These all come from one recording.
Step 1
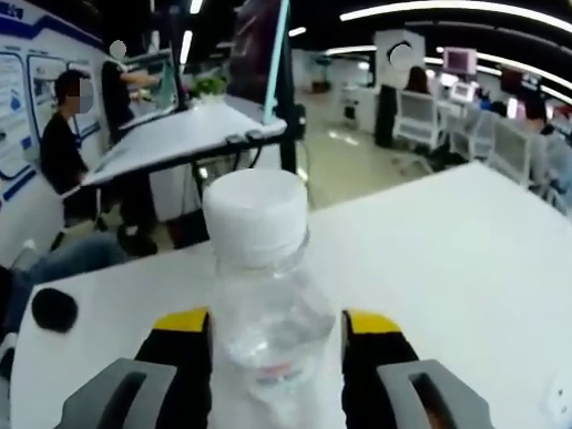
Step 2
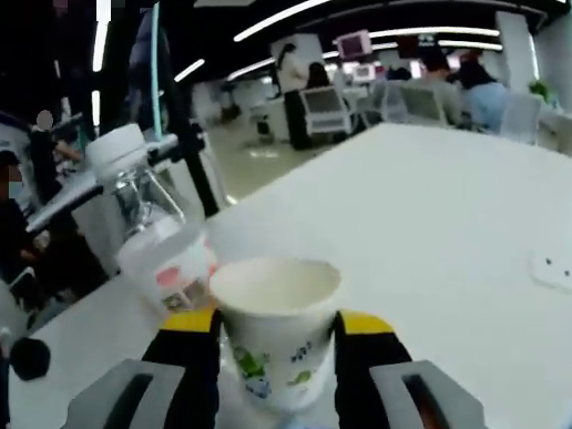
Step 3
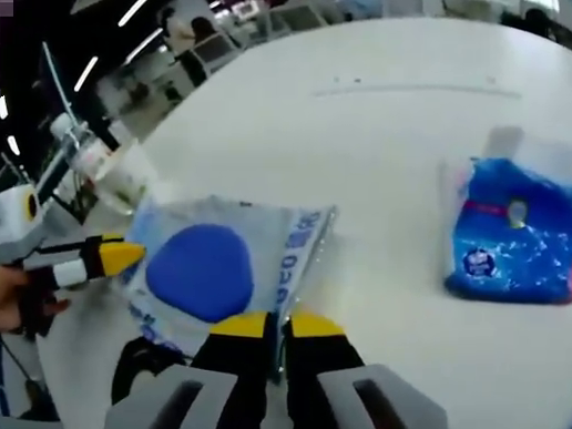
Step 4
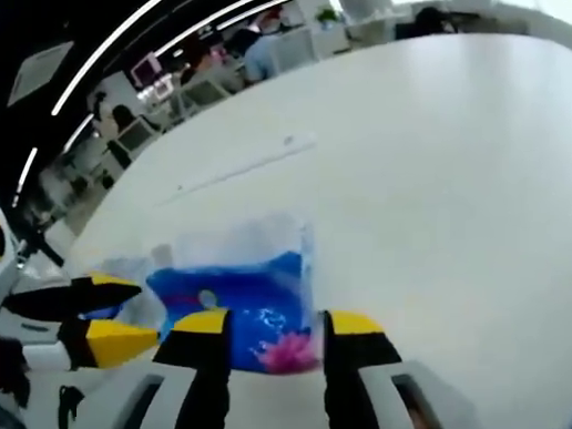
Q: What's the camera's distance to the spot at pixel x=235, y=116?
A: roughly 21.4 in
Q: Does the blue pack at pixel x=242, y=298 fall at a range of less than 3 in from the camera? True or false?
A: false
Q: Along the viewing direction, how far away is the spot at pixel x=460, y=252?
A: roughly 4.9 in
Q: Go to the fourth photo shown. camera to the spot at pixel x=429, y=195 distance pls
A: roughly 6.5 in
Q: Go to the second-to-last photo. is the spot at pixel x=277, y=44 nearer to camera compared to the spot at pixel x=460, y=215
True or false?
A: false
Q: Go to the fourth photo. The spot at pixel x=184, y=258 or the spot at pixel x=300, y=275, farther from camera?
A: the spot at pixel x=184, y=258
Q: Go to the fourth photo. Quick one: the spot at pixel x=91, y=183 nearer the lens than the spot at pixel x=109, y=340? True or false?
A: false
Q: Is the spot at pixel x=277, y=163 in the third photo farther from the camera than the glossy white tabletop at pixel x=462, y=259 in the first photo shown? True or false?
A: false
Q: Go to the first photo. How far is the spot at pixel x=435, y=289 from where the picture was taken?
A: roughly 9.1 in
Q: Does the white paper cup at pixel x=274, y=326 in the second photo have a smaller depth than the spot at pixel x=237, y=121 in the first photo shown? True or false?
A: true
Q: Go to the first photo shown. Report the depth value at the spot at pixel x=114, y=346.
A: roughly 6.8 in
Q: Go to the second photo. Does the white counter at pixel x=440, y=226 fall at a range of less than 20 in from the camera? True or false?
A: true
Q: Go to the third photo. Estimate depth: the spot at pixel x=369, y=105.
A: roughly 9.1 in
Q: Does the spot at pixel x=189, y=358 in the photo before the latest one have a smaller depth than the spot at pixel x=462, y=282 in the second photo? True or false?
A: true
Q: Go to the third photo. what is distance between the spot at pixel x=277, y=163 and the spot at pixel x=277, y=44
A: roughly 26.7 in
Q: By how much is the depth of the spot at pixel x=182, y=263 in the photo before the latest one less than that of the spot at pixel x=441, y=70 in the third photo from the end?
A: 41.2 in
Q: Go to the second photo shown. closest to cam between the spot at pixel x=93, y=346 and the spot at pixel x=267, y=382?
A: the spot at pixel x=267, y=382
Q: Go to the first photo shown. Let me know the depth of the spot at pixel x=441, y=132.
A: roughly 78.9 in
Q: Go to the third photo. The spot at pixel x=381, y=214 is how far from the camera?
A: roughly 5.9 in
